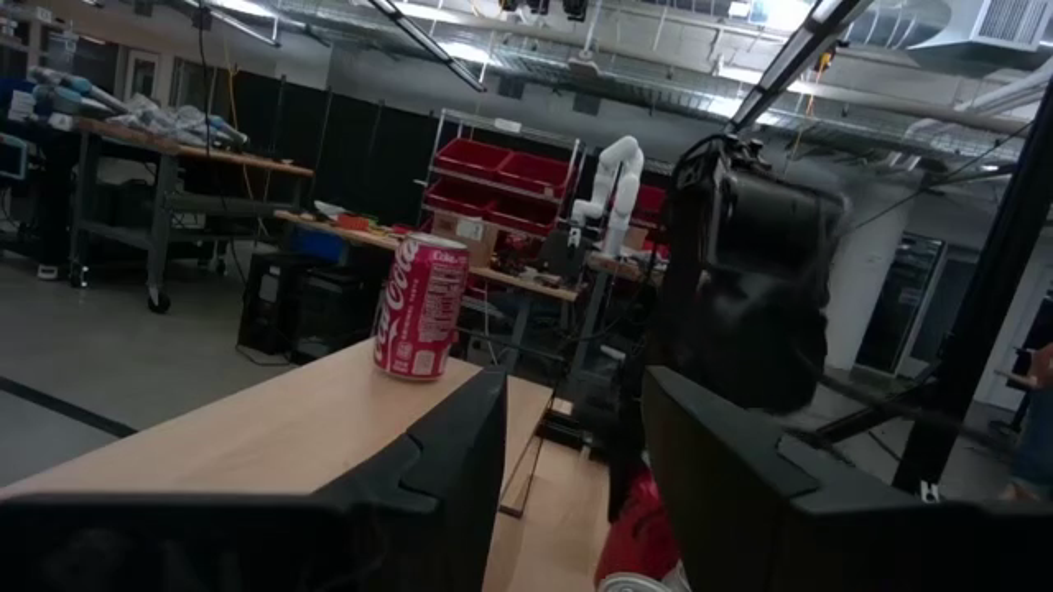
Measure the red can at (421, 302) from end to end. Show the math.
Real size ≈ 12.4 cm
Opposite edges: (407, 377), (434, 238)
Apparent size = √((434 - 407)² + (377 - 238)²) = 142 px
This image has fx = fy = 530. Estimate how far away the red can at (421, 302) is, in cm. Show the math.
Distance = focal length · real size / apparent size = 530 · 12.4 / 142 = 46.3 cm
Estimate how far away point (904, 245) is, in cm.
438.6
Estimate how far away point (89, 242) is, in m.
3.182
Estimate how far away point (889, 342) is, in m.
4.460
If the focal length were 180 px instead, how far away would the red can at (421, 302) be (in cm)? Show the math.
Distance = focal length · real size / apparent size = 180 · 12.4 / 142 = 15.7 cm
